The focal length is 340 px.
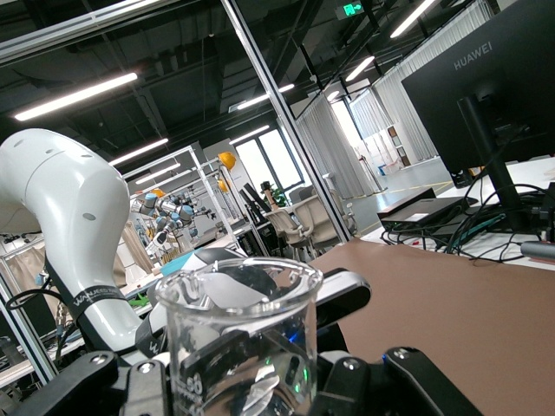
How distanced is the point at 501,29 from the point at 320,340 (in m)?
0.779

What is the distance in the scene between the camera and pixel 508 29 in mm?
671

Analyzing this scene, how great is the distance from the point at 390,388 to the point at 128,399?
7.6 centimetres

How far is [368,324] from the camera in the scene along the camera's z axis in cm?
66.4

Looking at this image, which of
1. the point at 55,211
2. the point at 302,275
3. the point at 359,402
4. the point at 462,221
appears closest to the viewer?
the point at 359,402

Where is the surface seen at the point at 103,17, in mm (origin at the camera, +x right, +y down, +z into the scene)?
(-623, -680, 1177)

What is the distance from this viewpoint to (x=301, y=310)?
102 millimetres

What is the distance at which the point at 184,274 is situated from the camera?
127mm

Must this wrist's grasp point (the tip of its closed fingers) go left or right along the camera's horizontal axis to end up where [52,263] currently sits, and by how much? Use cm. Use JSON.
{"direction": "left", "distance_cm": 22.9}

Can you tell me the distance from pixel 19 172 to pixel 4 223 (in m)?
0.137

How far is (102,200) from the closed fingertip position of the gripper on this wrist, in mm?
308

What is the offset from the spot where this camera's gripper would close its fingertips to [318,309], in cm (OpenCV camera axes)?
(3.2, -0.6, 1.7)

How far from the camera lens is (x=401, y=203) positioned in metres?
1.313

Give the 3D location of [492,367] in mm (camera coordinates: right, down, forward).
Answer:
(269, 201, 420)

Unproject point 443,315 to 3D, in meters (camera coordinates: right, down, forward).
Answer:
(0.282, 0.183, 0.573)

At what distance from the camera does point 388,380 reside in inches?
3.99

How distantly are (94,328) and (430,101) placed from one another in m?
0.973

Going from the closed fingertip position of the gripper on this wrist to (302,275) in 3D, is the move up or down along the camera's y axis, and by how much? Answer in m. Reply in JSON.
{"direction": "up", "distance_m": 0.035}

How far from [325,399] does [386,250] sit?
3.265 ft

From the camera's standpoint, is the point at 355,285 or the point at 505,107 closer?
the point at 355,285

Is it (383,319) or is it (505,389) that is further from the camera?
(383,319)

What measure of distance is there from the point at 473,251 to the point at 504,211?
0.400 ft

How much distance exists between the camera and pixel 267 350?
0.098 m

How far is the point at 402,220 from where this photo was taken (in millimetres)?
1097

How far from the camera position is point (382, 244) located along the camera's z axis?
109.8cm

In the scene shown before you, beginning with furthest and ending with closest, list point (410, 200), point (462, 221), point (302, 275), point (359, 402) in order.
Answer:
point (410, 200), point (462, 221), point (302, 275), point (359, 402)

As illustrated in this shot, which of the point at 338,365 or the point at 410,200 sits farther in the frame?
the point at 410,200
